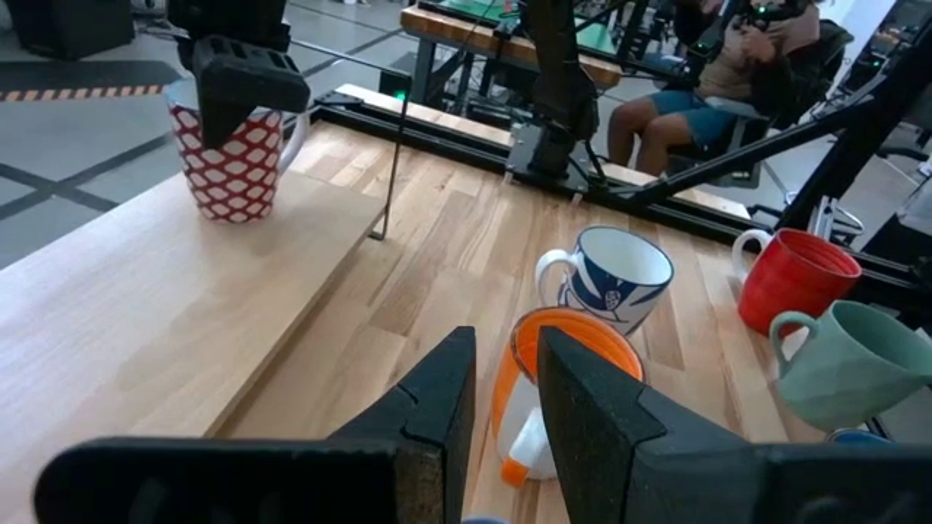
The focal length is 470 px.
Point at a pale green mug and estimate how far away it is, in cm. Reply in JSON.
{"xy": [859, 368], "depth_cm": 39.4}
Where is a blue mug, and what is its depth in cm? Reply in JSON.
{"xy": [635, 281], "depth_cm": 41.2}
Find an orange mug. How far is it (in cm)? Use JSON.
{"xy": [516, 370], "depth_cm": 28.5}
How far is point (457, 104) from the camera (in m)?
2.71
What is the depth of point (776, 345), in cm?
46.1
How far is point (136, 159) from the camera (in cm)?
196.5
